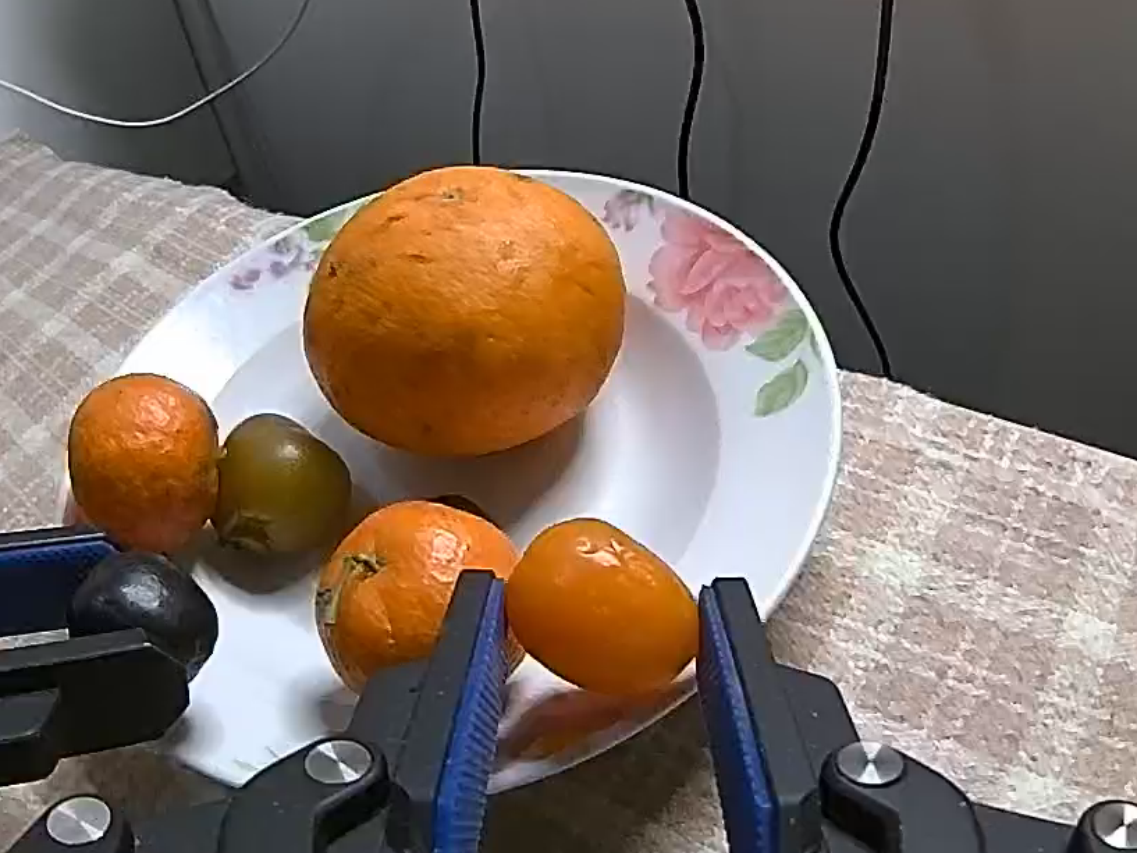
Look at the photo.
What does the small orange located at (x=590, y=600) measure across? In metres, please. 0.027 m
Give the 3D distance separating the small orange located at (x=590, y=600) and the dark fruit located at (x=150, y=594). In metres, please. 0.068 m
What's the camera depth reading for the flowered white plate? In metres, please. 0.180 m
